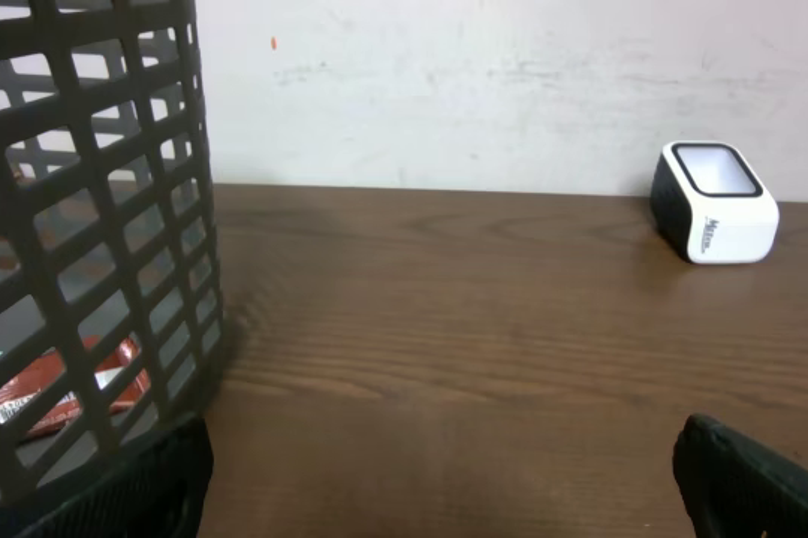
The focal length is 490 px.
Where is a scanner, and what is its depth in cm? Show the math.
Position in the image: (715, 209)
Endpoints: (650, 202), (775, 202)
Size in pixels = 775 - 650 = 125 px
Physical size ≈ 12.0 cm
Depth = focal length × physical size / size in pixels = 490 × 12.0 / 125 = 47.0 cm
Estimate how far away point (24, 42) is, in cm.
14.0
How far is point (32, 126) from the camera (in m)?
0.15
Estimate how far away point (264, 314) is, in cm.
39.4
